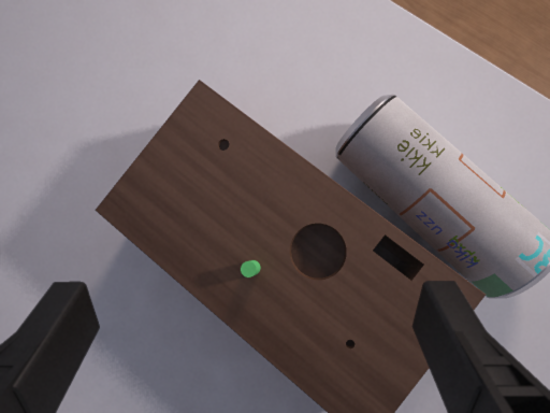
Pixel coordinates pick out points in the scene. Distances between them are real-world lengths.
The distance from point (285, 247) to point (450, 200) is 96 mm.
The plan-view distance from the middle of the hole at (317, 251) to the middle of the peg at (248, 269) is 38 mm.
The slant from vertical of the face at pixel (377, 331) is 90 deg.
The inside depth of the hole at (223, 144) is 4 mm.
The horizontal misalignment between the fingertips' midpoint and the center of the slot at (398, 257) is 63 mm.
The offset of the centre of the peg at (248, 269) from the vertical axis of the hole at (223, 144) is 74 mm.
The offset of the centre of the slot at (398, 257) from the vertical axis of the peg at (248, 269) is 80 mm.
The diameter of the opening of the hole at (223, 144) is 7 mm.
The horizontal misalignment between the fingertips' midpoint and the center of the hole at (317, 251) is 23 mm.
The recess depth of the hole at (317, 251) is 14 mm.
